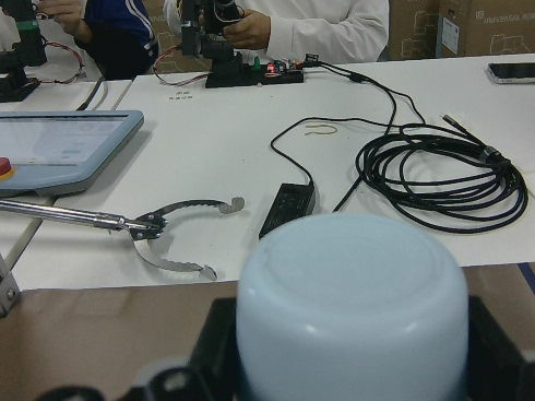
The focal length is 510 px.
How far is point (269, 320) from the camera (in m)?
0.112
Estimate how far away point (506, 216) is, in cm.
63.4
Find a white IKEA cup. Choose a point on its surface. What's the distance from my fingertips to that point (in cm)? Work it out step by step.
Where the fingertips would meet: pixel (345, 321), depth ≈ 16.0 cm
White IKEA cup: pixel (353, 302), depth ≈ 11.2 cm
Ahead = object depth - fingertip depth = 11.2 - 16.0 = -4.8 cm
Right of the fingertips ≈ -0.2 cm
Down from the fingertips ≈ -2.2 cm
Distance = sqrt(ahead^2 + right^2 + down^2) = sqrt((-4.8)^2 + (-0.2)^2 + (-2.2)^2) = 5.3 cm
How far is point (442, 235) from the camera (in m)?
0.611
